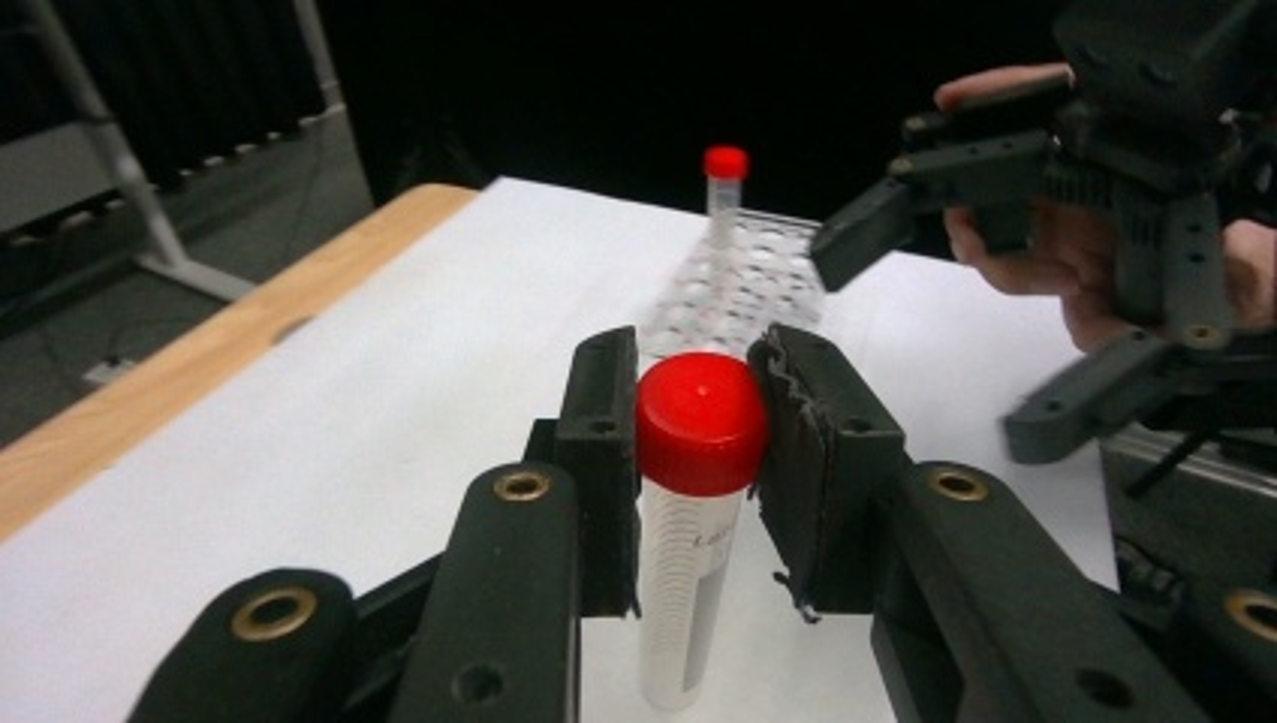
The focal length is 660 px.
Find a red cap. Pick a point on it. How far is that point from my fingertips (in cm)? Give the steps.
Where the fingertips would meet: at (694, 406), depth ≈ 11.4 cm
Red cap: at (703, 414), depth ≈ 8.7 cm
Forward = object depth − fingertip depth = 8.7 − 11.4 = -2.7 cm
Right of the fingertips ≈ -0.1 cm
Down from the fingertips ≈ -0.1 cm
Distance = √(forward² + right² + down²) = √((-2.7)² + (-0.1)² + (-0.1)²) = 2.7 cm
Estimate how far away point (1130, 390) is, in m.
0.16
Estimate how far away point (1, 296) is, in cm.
154.7
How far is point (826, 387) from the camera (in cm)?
8.2
